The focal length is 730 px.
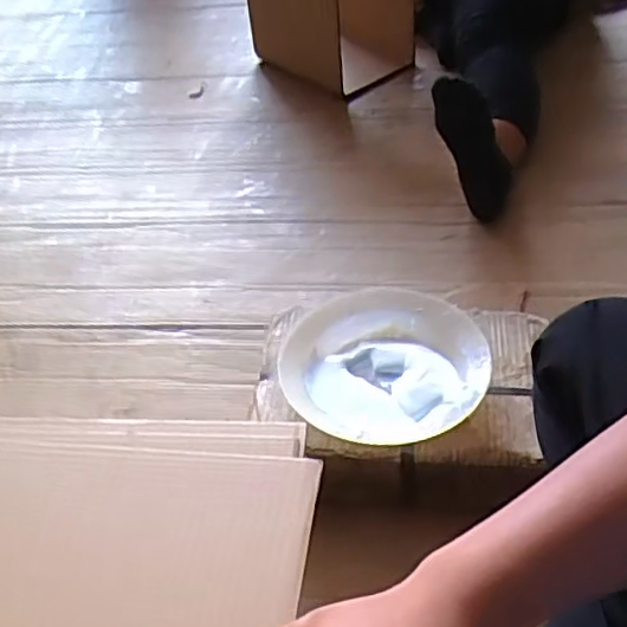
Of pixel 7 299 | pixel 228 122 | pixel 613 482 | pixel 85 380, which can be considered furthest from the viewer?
pixel 228 122

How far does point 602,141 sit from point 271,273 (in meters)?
0.574

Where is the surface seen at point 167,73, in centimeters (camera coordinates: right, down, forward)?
(-27.4, -45.1, 142.0)

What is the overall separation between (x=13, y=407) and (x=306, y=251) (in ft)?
1.431

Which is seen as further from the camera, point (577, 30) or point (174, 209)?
point (577, 30)

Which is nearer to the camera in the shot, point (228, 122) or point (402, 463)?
point (402, 463)

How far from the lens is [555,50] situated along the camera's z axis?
4.242ft

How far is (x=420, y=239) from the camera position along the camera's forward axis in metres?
1.052

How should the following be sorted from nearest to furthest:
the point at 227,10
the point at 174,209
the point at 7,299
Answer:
the point at 7,299 → the point at 174,209 → the point at 227,10

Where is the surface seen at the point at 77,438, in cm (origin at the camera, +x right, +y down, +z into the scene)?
(-18.3, 9.8, 57.3)

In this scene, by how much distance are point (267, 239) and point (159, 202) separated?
8.13 inches

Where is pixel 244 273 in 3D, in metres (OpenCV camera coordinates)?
(-0.096, -0.054, 1.032)

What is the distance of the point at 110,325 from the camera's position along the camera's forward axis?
0.982m

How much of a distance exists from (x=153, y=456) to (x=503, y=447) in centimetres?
34.2

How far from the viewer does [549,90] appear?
4.048 ft

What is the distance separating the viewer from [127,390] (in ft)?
2.953

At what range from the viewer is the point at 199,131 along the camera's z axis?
1284 millimetres

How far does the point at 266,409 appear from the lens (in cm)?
75.6

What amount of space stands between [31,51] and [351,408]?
3.811ft

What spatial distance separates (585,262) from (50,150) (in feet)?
2.888

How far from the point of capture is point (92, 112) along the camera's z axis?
1348 millimetres

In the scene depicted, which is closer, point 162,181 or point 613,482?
point 613,482

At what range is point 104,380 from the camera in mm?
916
